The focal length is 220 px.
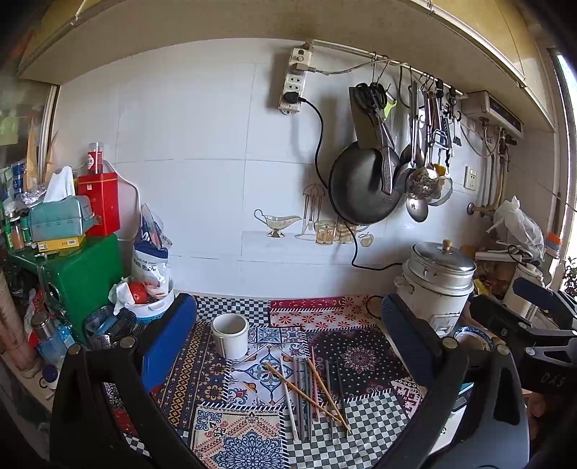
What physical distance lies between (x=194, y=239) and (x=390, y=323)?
62.6cm

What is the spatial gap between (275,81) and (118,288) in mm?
711

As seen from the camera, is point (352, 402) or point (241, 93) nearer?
point (352, 402)

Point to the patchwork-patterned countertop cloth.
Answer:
(238, 440)

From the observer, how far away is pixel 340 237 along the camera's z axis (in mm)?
666

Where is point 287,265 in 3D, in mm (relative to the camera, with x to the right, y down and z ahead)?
(-6, 102, 676)

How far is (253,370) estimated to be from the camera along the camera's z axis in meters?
0.455

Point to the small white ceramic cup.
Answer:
(231, 334)

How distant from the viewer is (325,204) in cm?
63.0

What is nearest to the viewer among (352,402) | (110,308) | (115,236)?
(352,402)

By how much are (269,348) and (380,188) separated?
0.519 metres

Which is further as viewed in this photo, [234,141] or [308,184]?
[308,184]

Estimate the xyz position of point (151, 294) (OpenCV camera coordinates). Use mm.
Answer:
(-389, 176, 523)

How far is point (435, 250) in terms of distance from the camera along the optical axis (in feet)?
1.836

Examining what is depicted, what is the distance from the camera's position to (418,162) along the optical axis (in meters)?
0.523

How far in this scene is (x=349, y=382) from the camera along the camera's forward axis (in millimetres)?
432

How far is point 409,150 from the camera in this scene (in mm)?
519

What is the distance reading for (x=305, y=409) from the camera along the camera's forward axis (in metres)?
0.358

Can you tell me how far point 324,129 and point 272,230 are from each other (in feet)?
1.068
